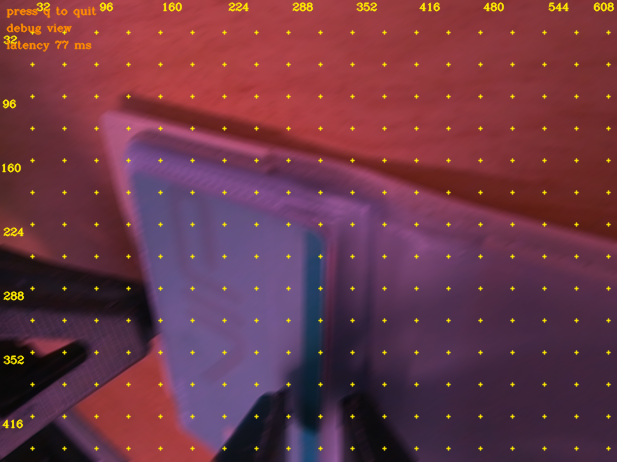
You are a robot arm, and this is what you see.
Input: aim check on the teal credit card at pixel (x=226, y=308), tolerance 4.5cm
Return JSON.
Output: {"estimate": true}
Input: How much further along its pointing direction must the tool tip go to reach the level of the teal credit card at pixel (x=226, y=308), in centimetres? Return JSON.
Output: {"estimate_cm": 1.4}
